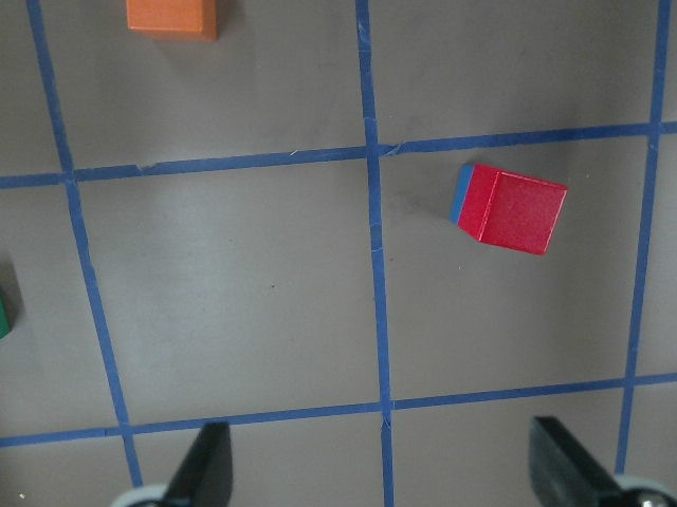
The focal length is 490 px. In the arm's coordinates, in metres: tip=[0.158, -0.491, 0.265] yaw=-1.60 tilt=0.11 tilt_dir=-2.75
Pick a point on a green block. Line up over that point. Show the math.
Green block: pixel (3, 316)
Spot straight below the gripper: (340, 255)
Error right in the picture ≈ -0.291 m
Error up in the picture ≈ -0.044 m
Picture right, in the arm's axes = (cos(yaw), sin(yaw)) = (cos(-1.60), sin(-1.60)) = (-0.029, -1.000)
Picture up, in the arm's axes = (-sin(yaw), cos(yaw)) = (1.000, -0.029)
Move = error right × picture right + error up × picture up = -0.291 × (-0.029, -1.000) + (-0.044) × (1.000, -0.029) = (-0.036, 0.292) m
New position = tip + move = (0.158, -0.491) + (-0.036, 0.292) = (0.122, -0.199) m
Length of the move = √((-0.036)² + 0.292²) = 0.294 m
Lined up to begin with (within 0.02 m)? 0.294 ≥ 0.02, so no
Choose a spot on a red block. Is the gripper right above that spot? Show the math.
Red block: pixel (509, 208)
Spot straight below the gripper: (340, 255)
Error right in the picture ≈ 0.108 m
Error up in the picture ≈ 0.048 m
Picture right, in the arm's axes = (cos(yaw), sin(yaw)) = (cos(-1.60), sin(-1.60)) = (-0.029, -1.000)
Picture up, in the arm's axes = (-sin(yaw), cos(yaw)) = (1.000, -0.029)
Move = error right × picture right + error up × picture up = 0.108 × (-0.029, -1.000) + 0.048 × (1.000, -0.029) = (0.045, -0.109) m
New position = tip + move = (0.158, -0.491) + (0.045, -0.109) = (0.203, -0.600) m
Length of the move = √(0.045² + (-0.109)²) = 0.118 m
Lined up (within 0.02 m)? 0.118 ≥ 0.02, so no
